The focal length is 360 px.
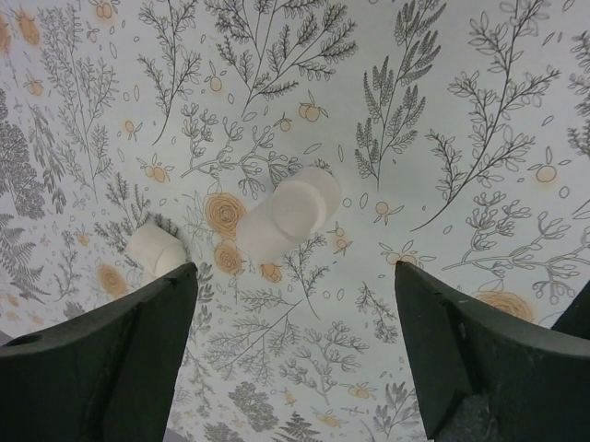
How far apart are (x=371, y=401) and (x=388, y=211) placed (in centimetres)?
17.9

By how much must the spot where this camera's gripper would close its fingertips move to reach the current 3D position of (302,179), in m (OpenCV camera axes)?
(0.003, -0.045, 0.068)

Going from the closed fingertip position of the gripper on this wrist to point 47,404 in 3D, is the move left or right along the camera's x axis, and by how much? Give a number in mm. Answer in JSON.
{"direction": "left", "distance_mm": 41}

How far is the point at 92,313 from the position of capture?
0.092 meters

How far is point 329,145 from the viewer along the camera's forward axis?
0.740ft

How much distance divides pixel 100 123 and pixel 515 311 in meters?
0.333

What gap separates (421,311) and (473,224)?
120 mm

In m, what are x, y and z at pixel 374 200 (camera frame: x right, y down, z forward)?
(0.047, -0.014, 0.229)

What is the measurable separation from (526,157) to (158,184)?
0.844ft

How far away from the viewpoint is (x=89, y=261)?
376mm

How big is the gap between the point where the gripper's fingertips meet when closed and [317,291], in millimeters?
134

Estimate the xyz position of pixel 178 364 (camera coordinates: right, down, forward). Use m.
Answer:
(-0.043, 0.050, 0.125)

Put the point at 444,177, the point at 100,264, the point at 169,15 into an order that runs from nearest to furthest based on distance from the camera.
the point at 444,177, the point at 169,15, the point at 100,264

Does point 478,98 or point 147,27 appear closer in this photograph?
point 478,98

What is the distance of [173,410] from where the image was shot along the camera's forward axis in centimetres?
44.3

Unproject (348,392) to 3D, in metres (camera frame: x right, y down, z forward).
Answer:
(0.042, 0.149, 0.313)

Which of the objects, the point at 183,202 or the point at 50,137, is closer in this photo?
the point at 183,202

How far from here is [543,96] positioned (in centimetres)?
17.4

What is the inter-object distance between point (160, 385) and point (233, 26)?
199mm

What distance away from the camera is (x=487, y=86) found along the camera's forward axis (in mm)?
181

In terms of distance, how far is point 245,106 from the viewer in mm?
235

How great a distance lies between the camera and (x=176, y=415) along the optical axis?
0.445 metres

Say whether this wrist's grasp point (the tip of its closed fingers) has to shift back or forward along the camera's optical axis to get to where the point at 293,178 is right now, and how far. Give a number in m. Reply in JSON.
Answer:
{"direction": "forward", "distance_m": 0.073}

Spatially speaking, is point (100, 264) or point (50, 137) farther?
point (100, 264)

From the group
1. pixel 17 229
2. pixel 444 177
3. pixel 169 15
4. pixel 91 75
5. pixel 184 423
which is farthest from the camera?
pixel 184 423

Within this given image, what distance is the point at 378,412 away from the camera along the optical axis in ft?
1.015

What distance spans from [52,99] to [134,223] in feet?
0.396
